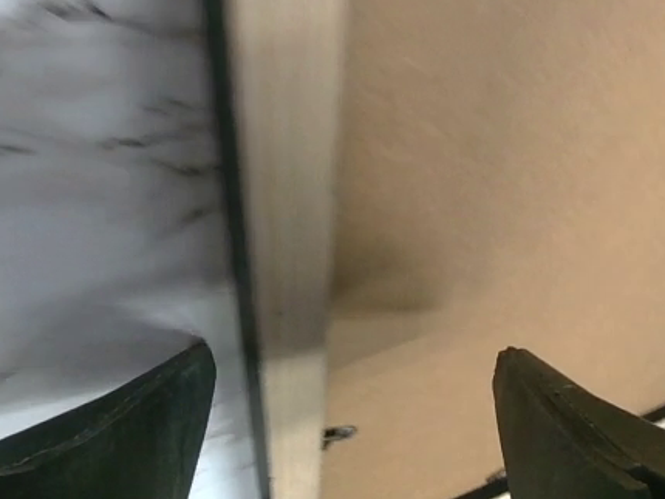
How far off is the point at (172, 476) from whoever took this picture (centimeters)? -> Approx. 12.1 cm.
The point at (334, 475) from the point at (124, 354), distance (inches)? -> Approx. 4.6 in.
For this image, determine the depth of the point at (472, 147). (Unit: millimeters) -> Approx. 135 mm.
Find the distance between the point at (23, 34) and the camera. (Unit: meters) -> Approx. 0.088 m.
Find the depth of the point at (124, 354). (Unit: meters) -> Approx. 0.140 m.
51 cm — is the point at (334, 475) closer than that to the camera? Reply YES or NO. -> YES.
